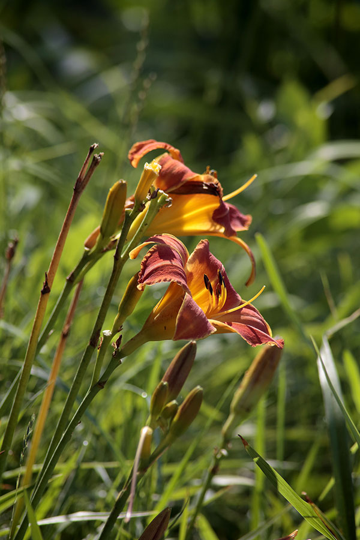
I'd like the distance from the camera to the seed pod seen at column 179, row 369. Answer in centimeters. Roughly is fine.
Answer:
About 49 cm.
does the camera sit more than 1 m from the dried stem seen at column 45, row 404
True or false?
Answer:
False.
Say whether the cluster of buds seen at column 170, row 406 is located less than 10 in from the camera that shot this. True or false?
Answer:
False.
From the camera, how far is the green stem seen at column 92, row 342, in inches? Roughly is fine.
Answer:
About 18 in.
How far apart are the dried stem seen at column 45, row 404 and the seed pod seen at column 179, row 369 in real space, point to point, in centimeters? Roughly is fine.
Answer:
About 10 cm.
